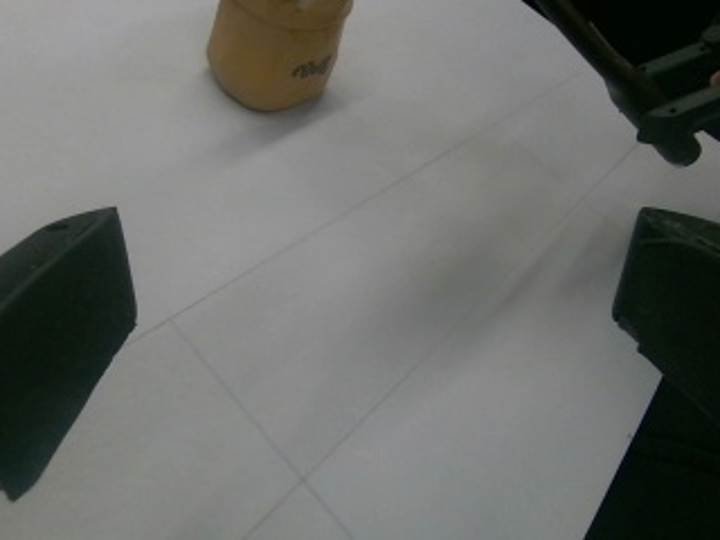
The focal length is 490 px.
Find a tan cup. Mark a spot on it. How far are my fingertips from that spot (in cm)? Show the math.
Where the fingertips would meet: pixel (365, 249), depth: about 10.8 cm
Tan cup: pixel (275, 37), depth: about 27.8 cm
Ahead = object depth - fingertip depth = 27.8 - 10.8 = 17.0 cm
Right of the fingertips: about -4.4 cm
Down from the fingertips: about -12.9 cm
Straight-line distance = sqrt(ahead^2 + right^2 + down^2) = sqrt(17.0^2 + (-4.4)^2 + (-12.9)^2) = 21.8 cm
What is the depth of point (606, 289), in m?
0.33
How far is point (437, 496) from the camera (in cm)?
21.5
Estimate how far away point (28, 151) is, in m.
0.25
